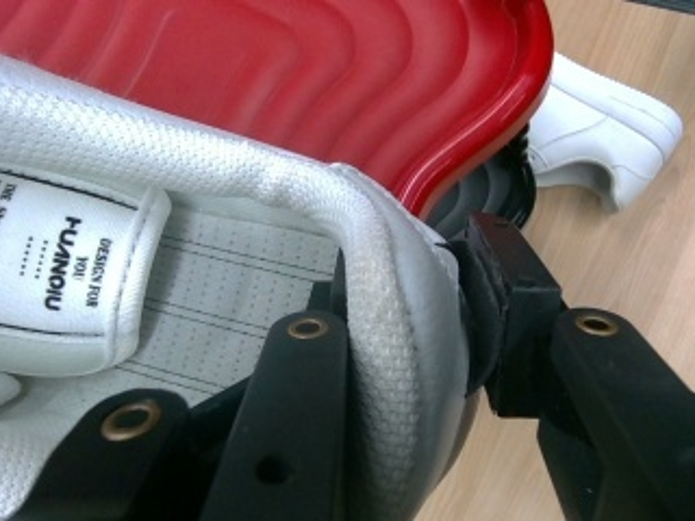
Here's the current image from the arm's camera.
Depth reading at the point at <570, 376>? Use inches. Answer in JSON.

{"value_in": 2.6}

Please tell me the depth of the sneaker seen at <150, 218> as seen from the camera. Use inches. Answer in JSON.

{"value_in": 5.4}

Camera-to-point at <398, 367> range? Use inches. Answer in JSON.

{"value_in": 3.0}

